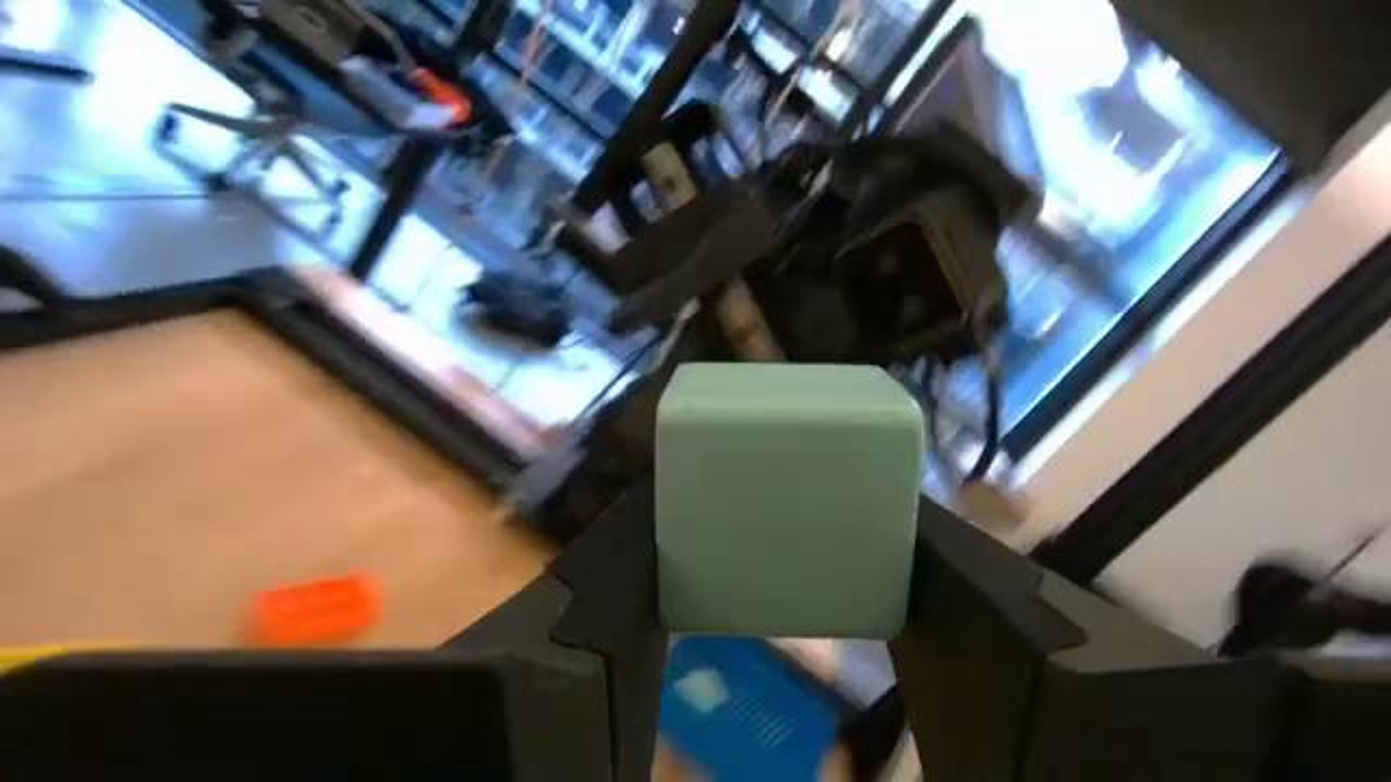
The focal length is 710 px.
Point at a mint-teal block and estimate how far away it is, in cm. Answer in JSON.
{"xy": [790, 437], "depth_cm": 8.0}
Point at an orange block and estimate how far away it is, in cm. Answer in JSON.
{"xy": [320, 611], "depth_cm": 42.2}
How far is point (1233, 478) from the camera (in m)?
2.698
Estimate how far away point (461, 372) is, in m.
0.767
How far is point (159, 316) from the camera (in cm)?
55.4
